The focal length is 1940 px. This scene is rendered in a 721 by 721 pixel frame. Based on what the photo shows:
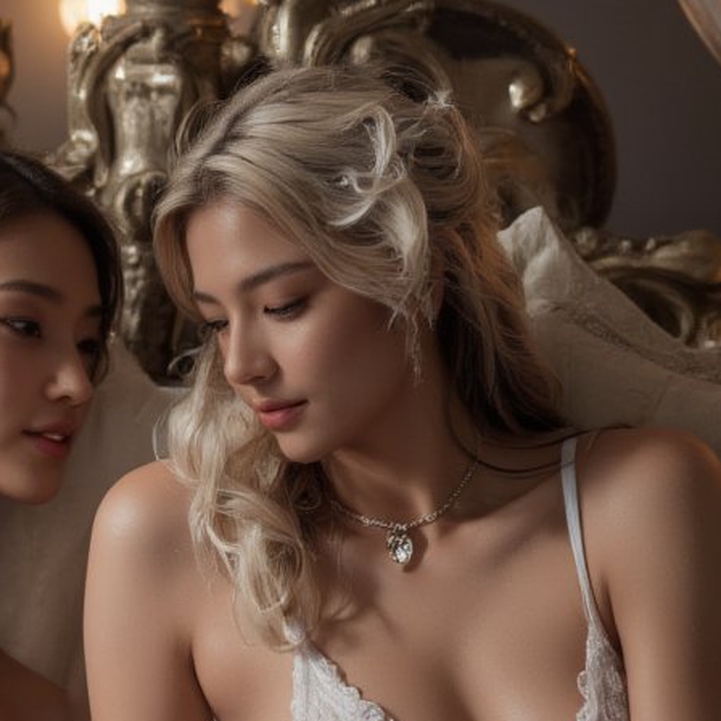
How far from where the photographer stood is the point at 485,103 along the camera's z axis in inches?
109

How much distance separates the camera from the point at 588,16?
3.93 meters

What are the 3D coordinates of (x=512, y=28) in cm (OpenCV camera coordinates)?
(21, -46, 276)

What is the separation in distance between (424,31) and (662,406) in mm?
861

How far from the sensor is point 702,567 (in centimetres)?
180

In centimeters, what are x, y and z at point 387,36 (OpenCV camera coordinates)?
(3, -44, 271)

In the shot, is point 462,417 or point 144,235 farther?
point 144,235

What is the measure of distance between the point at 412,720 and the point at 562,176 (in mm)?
1150

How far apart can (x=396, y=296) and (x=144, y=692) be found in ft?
1.49

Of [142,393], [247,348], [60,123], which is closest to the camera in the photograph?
[247,348]

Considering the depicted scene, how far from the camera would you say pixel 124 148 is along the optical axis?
2.77 m

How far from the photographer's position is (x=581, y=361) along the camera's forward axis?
83.8 inches

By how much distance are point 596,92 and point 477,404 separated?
35.4 inches

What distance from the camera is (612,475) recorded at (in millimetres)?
1873

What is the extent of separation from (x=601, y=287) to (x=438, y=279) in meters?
0.35

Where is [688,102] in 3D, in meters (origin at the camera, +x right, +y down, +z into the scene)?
(0.64, -0.50, 3.94)

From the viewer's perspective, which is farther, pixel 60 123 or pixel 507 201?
pixel 60 123

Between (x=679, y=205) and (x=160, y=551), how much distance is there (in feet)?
7.35

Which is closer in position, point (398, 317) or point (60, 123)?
point (398, 317)

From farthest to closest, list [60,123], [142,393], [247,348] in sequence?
[60,123]
[142,393]
[247,348]

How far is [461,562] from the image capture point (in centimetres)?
190

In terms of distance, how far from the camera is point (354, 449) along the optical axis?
6.41 feet

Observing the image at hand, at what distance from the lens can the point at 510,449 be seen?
198cm
